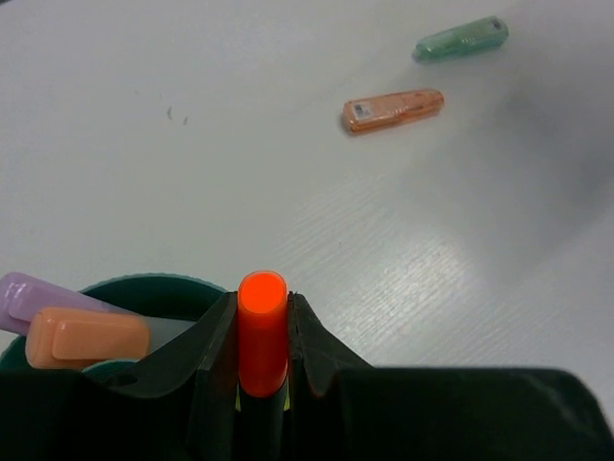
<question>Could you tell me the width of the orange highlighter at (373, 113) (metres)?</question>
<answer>0.025</answer>
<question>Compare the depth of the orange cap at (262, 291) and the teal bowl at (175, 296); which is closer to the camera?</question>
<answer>orange cap</answer>
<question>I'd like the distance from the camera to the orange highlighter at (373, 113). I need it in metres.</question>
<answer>0.331</answer>
